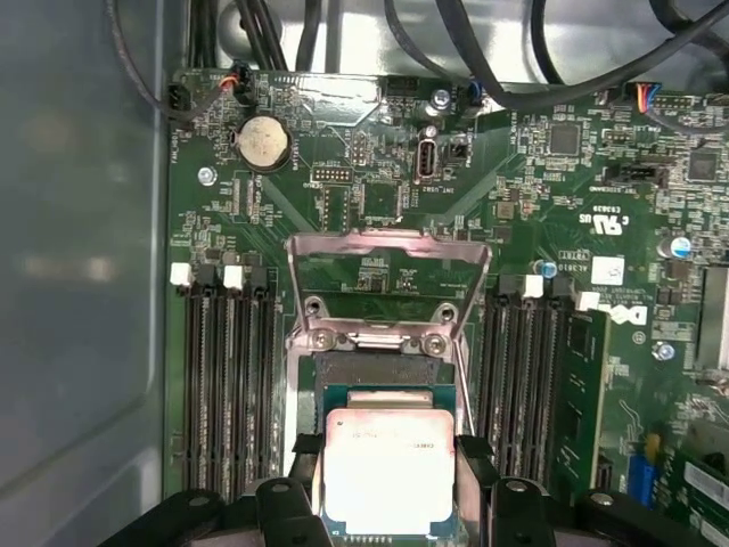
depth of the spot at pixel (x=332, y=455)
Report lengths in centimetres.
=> 14.4
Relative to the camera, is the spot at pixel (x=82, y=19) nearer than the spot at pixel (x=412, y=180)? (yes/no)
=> yes
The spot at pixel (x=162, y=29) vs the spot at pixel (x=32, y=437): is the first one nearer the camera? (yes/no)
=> no
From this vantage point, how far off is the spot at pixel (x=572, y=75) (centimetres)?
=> 19.6
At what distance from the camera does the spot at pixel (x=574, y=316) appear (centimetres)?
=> 17.9
